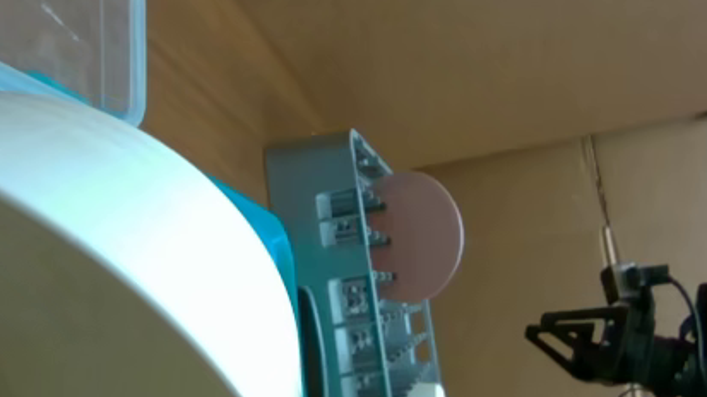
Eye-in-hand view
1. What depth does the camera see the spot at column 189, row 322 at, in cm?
It's roughly 7.2cm from the lens.
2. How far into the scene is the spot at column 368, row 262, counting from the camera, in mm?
The spot at column 368, row 262 sits about 600mm away.
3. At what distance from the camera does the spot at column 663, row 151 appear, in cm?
Looks like 113.1cm.
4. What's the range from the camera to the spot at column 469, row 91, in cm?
Around 93.0cm.
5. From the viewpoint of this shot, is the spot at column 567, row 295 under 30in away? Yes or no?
no
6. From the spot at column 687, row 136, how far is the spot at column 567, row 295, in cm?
37.4cm or so.
